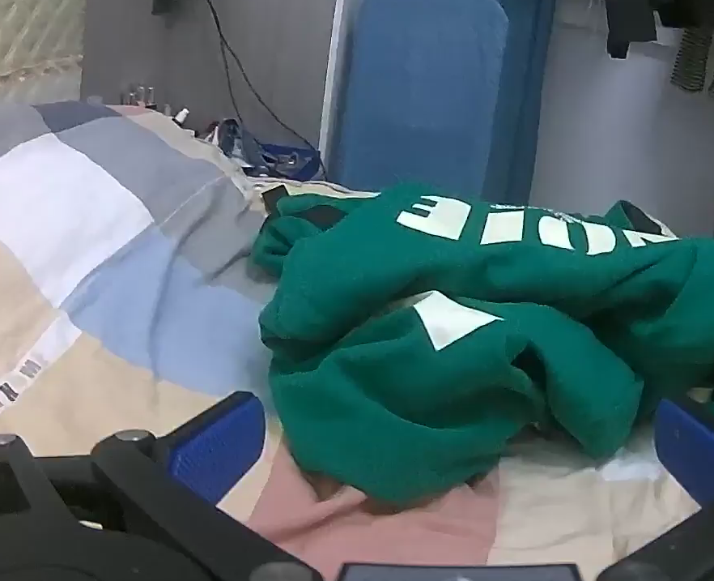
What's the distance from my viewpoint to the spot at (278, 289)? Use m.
0.430 metres
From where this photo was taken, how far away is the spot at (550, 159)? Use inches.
86.8 inches
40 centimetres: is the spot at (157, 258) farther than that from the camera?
yes
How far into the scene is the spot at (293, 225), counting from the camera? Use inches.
23.6 inches
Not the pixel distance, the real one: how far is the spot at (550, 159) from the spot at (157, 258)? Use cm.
193.2 centimetres
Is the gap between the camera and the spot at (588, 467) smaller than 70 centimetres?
yes
